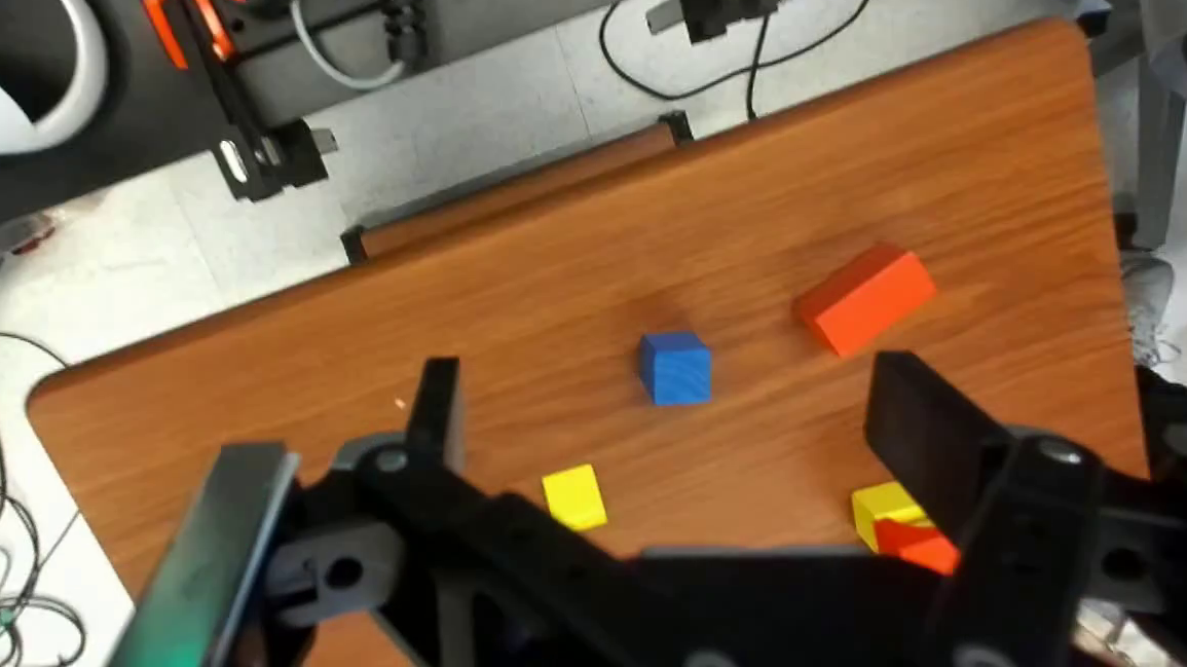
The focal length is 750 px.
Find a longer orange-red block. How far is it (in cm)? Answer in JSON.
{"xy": [870, 302], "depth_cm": 40.1}
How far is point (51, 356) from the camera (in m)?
1.262
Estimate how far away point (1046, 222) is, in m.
0.422
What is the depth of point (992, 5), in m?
1.176
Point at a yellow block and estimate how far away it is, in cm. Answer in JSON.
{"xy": [873, 504], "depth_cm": 44.8}
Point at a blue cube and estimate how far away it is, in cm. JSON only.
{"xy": [677, 372], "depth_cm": 40.0}
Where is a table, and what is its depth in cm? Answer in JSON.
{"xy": [542, 317], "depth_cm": 41.7}
